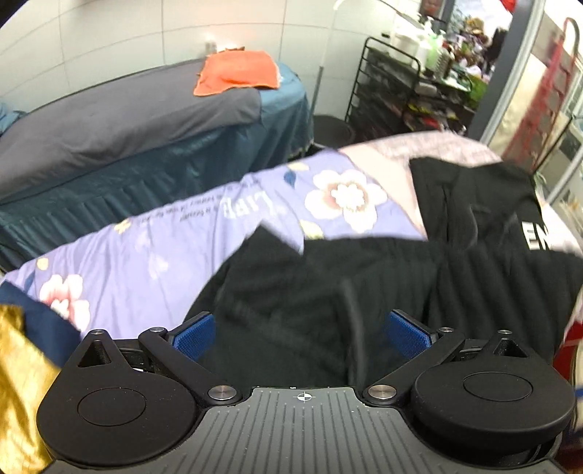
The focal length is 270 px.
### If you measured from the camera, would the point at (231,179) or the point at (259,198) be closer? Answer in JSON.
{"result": "point at (259,198)"}

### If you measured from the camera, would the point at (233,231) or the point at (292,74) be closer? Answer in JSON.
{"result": "point at (233,231)"}

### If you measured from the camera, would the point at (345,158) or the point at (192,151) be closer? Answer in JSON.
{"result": "point at (345,158)"}

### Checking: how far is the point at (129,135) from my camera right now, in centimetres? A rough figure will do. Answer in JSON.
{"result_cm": 65}

